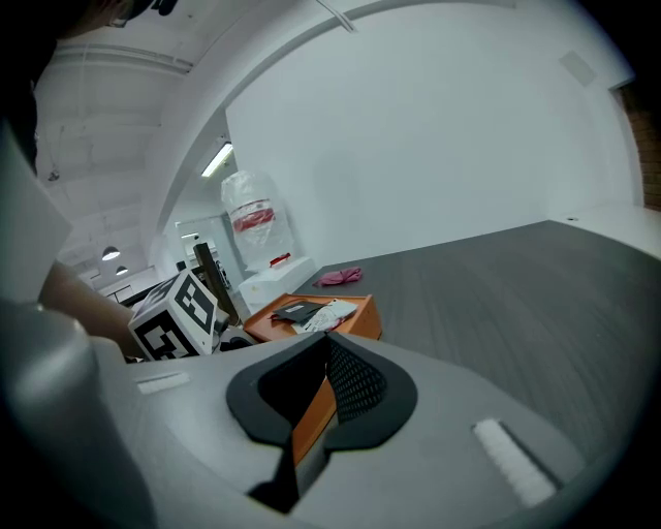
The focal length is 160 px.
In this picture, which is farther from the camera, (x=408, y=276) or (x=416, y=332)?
(x=408, y=276)

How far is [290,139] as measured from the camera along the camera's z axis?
0.667m

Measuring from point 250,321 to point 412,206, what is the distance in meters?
0.667

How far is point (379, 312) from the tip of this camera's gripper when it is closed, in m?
0.255

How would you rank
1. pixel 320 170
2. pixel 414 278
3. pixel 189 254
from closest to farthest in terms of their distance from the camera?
pixel 414 278 < pixel 320 170 < pixel 189 254

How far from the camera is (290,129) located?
2.121 feet

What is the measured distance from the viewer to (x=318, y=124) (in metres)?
0.592

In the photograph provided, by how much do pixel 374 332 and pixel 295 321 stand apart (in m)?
0.133

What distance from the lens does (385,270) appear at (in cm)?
53.3

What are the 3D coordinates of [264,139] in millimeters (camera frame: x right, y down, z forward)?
(-367, -657, 719)

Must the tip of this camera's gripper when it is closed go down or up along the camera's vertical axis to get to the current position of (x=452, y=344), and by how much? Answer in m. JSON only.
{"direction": "down", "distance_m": 0.075}

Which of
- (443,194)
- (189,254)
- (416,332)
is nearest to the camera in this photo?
(416,332)

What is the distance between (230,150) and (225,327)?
3.301 m

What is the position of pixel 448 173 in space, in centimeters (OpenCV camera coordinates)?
(45.1, -32.2, 47.2)

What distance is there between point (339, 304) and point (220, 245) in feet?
14.554

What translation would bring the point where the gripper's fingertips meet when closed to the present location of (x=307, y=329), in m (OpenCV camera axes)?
(-0.027, 0.053, 0.112)

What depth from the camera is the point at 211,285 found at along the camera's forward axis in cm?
155.6

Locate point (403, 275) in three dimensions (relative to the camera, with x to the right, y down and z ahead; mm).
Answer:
(220, 55, 448)

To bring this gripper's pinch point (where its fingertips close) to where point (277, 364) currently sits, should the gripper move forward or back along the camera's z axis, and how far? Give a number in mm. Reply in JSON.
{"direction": "back", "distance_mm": 46}

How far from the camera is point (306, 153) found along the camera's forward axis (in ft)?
2.178

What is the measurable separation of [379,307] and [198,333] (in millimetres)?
331

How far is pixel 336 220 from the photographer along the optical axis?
721mm

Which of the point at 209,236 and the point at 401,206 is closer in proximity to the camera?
the point at 401,206

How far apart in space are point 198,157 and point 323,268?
3.693 meters

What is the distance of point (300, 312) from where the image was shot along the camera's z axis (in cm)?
26.5

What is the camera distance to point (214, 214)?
3.503m

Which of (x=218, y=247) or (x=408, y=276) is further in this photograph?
(x=218, y=247)
